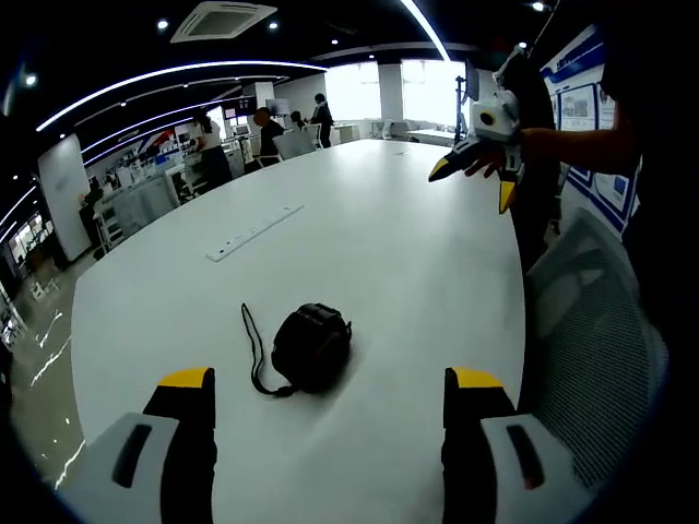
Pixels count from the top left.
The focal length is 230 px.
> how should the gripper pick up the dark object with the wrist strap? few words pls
Grip the body, not the strap.
> The tape measure at (311, 345) and the surface at (305, 144): distance?
Around 176 centimetres.
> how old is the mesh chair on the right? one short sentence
The photo can't show how old the chair is.
> Compare the depth of the tape measure at (311, 345) and the surface at (187, 187); which is closer to the camera?
The tape measure at (311, 345).
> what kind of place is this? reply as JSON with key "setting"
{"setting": "office"}
> How far into the scene is the surface at (305, 144), counting from the camera?
Around 162 centimetres.
